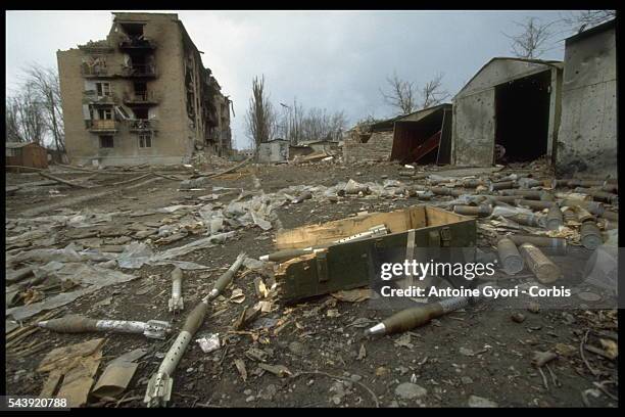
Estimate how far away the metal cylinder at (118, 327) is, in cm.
218.2
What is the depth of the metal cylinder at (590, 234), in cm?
278.7
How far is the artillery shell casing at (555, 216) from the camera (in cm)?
338.1
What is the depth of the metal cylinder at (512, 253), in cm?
247.1
